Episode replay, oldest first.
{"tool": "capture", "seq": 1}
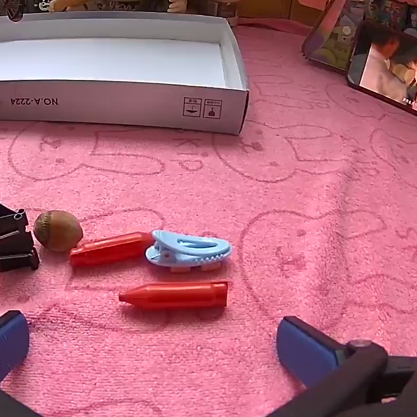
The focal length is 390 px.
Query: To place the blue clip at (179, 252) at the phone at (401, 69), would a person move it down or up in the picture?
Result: up
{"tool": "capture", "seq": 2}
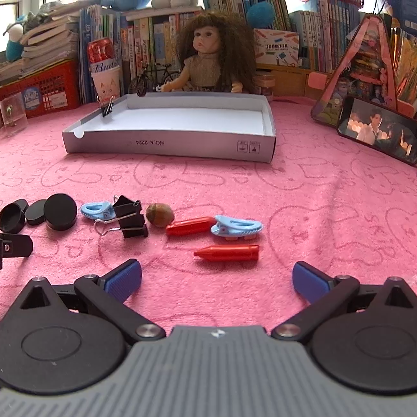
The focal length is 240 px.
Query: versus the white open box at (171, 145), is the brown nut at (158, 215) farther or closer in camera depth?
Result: closer
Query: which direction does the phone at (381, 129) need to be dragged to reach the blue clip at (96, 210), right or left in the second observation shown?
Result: left
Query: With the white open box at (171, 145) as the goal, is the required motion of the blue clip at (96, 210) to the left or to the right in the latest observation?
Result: right
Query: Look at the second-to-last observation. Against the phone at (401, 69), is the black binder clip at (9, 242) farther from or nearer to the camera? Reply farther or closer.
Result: closer
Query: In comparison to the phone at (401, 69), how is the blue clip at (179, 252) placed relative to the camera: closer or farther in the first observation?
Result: closer
